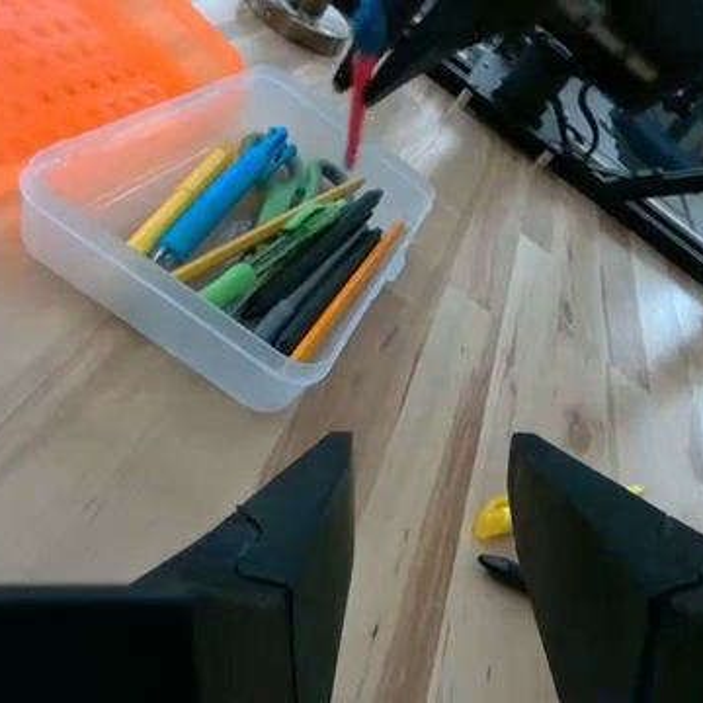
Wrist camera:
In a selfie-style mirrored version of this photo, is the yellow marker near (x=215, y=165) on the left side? No
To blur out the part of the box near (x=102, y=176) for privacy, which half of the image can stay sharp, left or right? Right
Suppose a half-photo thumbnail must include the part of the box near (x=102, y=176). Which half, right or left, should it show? Left
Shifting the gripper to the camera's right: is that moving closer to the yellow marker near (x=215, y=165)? No
